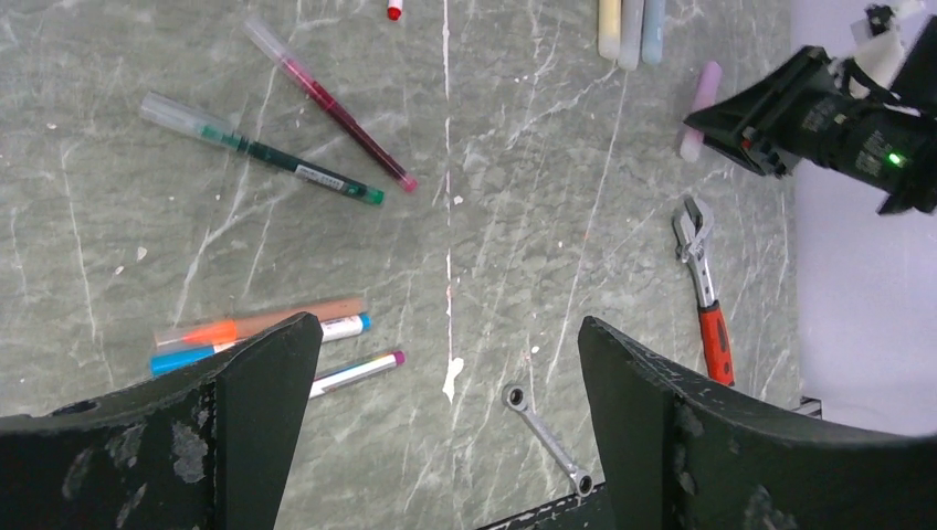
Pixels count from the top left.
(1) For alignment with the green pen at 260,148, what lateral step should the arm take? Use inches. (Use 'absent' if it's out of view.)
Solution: It comes to 4.6in to the left.
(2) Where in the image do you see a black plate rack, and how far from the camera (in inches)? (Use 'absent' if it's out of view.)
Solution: absent
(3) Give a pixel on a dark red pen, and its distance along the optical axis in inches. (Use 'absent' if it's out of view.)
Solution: 332,106, 11.9in
